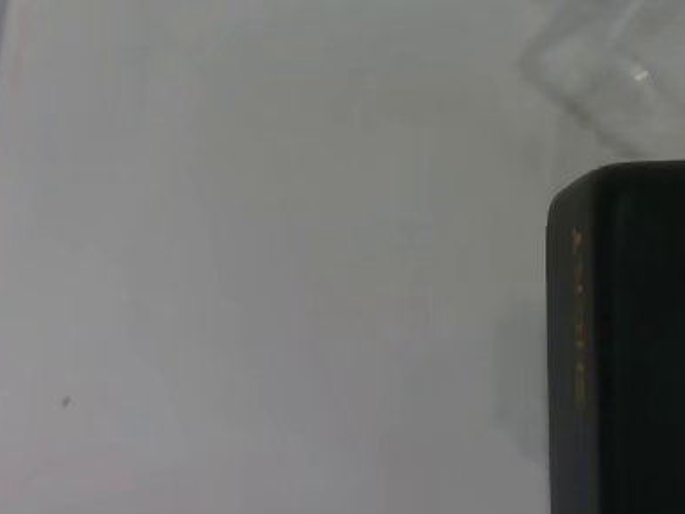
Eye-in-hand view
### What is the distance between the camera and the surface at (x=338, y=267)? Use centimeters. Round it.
35 cm

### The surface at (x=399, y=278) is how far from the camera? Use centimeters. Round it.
34 cm

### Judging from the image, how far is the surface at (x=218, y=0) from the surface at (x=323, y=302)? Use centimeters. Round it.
13 cm

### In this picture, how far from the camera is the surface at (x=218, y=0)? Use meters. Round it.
0.40 m

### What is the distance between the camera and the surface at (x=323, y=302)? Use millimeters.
352 mm

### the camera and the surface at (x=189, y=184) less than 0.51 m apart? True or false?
true

